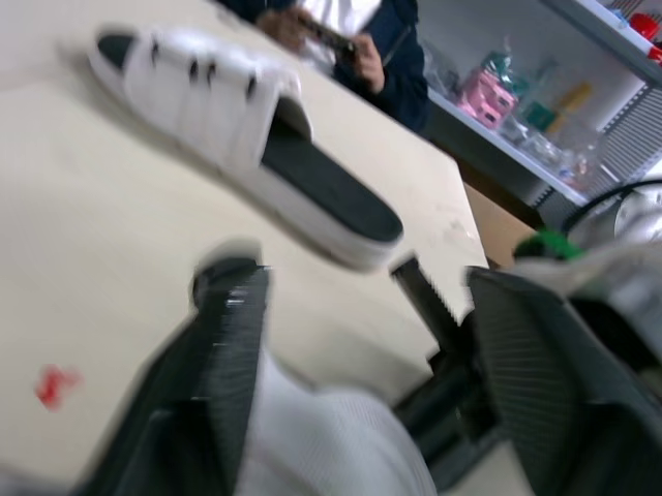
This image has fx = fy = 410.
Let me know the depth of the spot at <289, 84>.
about 277 mm

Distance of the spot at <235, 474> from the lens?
about 75 mm

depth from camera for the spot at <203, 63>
about 253 mm

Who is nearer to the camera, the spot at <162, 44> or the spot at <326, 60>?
the spot at <162, 44>

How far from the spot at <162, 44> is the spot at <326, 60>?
about 770 mm

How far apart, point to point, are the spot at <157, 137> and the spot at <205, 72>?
about 60 mm

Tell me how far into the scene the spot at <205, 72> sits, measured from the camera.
about 253 mm

